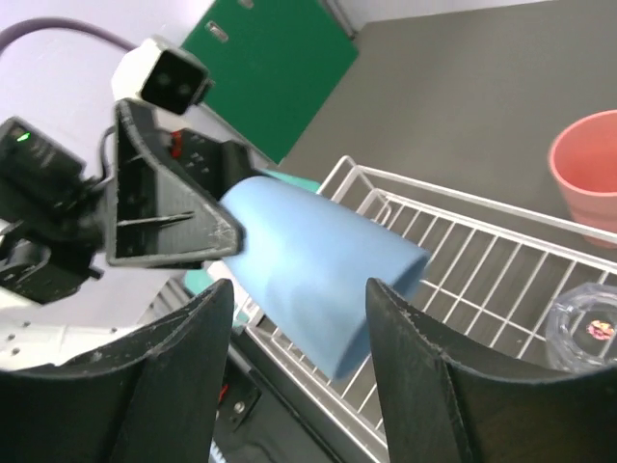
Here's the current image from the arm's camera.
1. Tell the distance of the fingers tips to the pink cup at 583,153.
A) 227 millimetres
B) 353 millimetres
B) 353 millimetres
2. remaining fingertip advance to the dish rack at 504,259?
A) 97 millimetres
B) 52 millimetres
C) 28 millimetres
D) 180 millimetres
D) 180 millimetres
3. Relative to the hand, does the dish rack fall on the left or right?
A) right
B) left
A) right
4. How close are the fingertips to the blue cup at 307,260, distance-wise?
A) 54 millimetres
B) 27 millimetres
C) 108 millimetres
B) 27 millimetres
